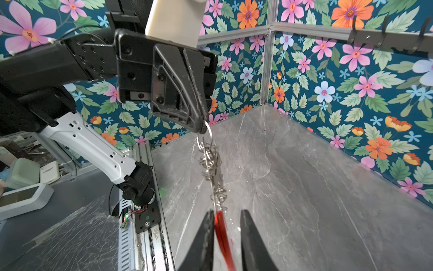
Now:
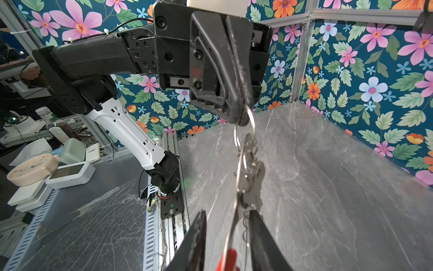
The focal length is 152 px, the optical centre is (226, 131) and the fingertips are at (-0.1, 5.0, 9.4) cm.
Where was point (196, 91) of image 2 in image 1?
[159, 105]
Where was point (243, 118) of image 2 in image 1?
[203, 129]
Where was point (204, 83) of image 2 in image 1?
[166, 99]
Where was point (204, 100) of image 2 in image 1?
[168, 113]
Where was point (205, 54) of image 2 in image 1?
[167, 78]
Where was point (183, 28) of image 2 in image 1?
[146, 54]
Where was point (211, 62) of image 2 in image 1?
[174, 86]
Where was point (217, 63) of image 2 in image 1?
[180, 89]
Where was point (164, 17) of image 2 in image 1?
[129, 46]
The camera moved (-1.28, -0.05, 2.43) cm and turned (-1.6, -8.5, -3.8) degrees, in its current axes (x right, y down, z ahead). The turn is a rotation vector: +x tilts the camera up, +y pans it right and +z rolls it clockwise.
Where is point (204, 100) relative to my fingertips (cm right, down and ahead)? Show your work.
Match in image 1: (168, 113)
Lens distortion: small
Without the rotation = (168, 113) rotated by (1.6, 8.5, 3.8) degrees = (194, 107)
Shift in x = 194 - 204 = -10 px
Pixels from centre = 194 - 226 = -32 px
Depth = (focal length * move right - pixels from centre * move ahead) / shift = (152 * (-1.28) - (-32) * 2.43) / (-10) = (-194.56 - (-77.76)) / (-10) = -116.8 / (-10) = 11.7 cm
Right of the camera ~ -1.7 cm
Down from the camera ~ -2.2 cm
Offset = (right, down, depth) - fingertips = (-1.7, -2.2, 11.7) - (-0.1, 5.0, 9.4) = (-1.6, -7.2, 2.3) cm
Between the fingers? no
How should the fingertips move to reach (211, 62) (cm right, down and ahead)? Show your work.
Match in image 1: (174, 86)
Lens distortion: small, but non-square pixels can throw off triangulation
Depth by eye ~ 9.2 cm
Right of the camera ~ -0.9 cm
Down from the camera ~ -3.9 cm
Offset = (right, down, depth) - fingertips = (-0.9, -3.9, 9.2) - (-0.1, 5.0, 9.4) = (-0.8, -8.9, -0.2) cm
Between the fingers? no
